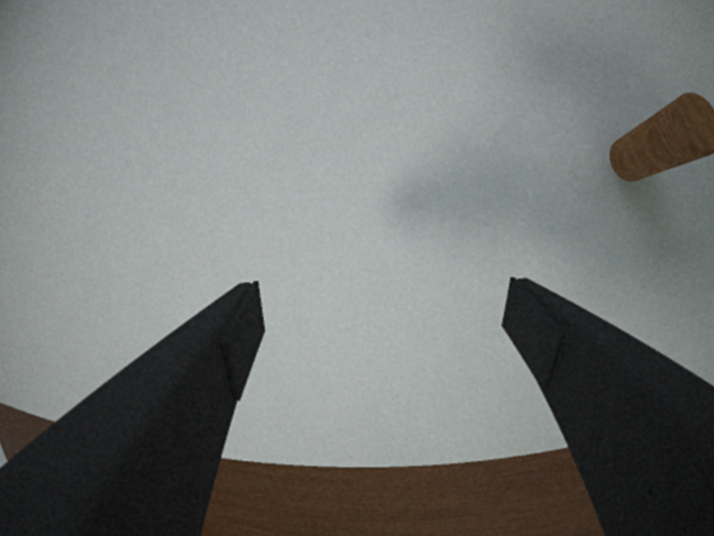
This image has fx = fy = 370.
By my estimate, the cylinder seen at (668, 139) is 4 in from the camera.
Measured from the camera, the spot at (500, 361) is 7 in away.
From the viewpoint of this photo, the spot at (121, 29) is 10 in away.
The camera depth at the spot at (590, 162) is 6 in.
